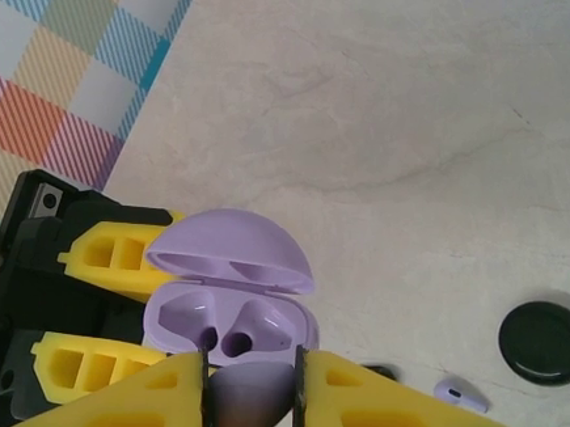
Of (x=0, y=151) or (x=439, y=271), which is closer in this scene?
(x=439, y=271)

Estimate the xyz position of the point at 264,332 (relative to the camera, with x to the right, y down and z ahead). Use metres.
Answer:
(-0.006, 0.031, 0.137)

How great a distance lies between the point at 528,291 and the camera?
0.348 metres

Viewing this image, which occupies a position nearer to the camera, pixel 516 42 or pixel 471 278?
pixel 471 278

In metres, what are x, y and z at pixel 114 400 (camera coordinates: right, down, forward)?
(-0.024, 0.026, 0.072)

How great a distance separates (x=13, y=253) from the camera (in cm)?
17.1

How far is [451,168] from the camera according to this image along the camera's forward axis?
1.339 ft

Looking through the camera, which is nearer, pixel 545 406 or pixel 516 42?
pixel 545 406

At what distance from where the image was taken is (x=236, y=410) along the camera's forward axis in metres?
0.086

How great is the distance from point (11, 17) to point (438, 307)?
0.617 meters

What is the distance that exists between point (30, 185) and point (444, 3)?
406mm

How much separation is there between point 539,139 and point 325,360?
1.134 ft

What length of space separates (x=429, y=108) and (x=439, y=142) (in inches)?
1.37

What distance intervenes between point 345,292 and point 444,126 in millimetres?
157

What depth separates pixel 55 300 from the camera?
0.586ft

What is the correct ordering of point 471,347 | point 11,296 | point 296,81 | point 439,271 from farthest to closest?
point 296,81 → point 439,271 → point 471,347 → point 11,296

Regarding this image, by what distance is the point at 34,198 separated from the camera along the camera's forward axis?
188 mm

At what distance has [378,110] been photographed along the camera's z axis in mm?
469

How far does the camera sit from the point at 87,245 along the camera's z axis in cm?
16.3

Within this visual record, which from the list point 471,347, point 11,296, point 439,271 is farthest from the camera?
point 439,271

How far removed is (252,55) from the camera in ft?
1.997

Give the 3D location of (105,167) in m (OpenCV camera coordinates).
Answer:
(-0.279, -0.072, 0.778)

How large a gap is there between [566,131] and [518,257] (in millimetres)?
94
